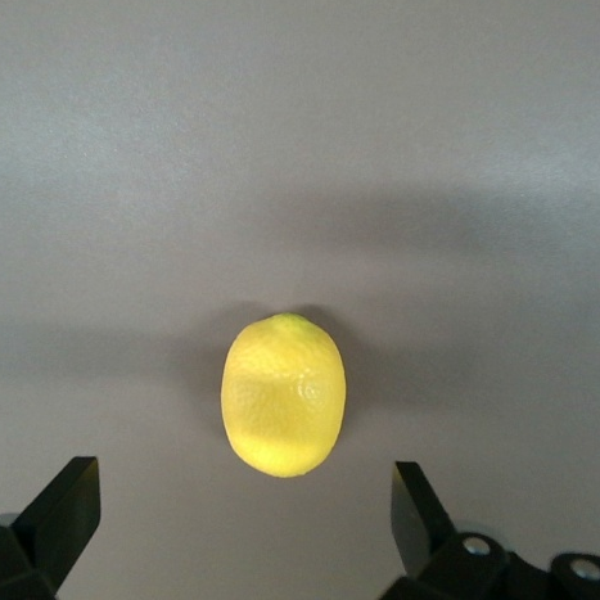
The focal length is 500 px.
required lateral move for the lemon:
Right.
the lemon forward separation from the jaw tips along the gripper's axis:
6.4cm.
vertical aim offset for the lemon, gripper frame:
Up: 2.0cm.
